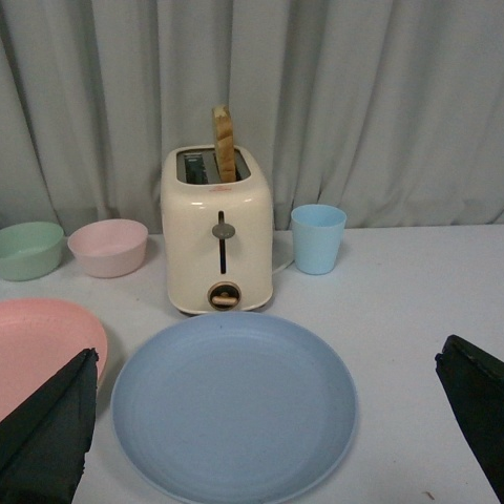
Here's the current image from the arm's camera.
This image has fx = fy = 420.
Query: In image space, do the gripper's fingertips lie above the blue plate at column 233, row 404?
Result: Yes.
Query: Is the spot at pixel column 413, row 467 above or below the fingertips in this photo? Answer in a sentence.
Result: In the photo, the spot at pixel column 413, row 467 is below the fingertips.
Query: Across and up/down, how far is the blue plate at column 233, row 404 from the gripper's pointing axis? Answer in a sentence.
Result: The gripper should go 0.7 cm to the right and 25.5 cm down.
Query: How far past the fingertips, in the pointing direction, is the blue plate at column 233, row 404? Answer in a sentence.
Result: The axial distance from the jaws to the blue plate at column 233, row 404 is 20.1 cm.
